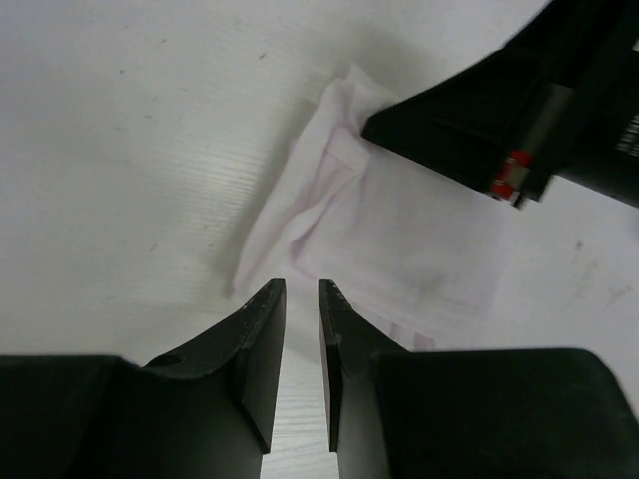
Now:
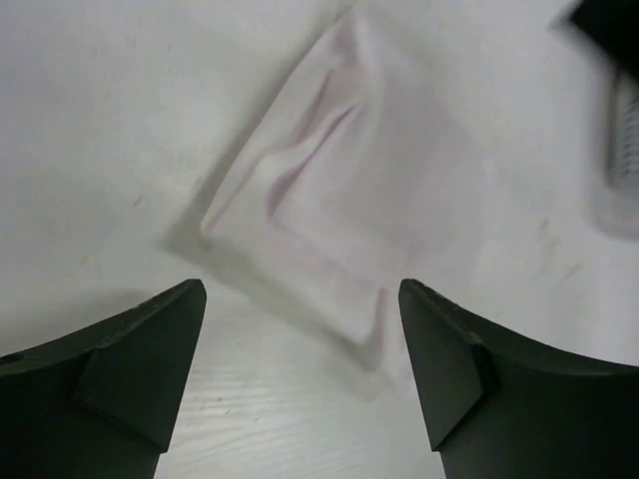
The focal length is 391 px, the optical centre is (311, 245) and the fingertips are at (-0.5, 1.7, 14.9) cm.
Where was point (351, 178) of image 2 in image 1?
[360, 228]
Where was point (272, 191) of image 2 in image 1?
[292, 245]
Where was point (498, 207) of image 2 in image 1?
[521, 233]
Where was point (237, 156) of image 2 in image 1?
[256, 217]
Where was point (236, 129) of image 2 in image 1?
[252, 194]
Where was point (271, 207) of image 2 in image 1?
[293, 255]
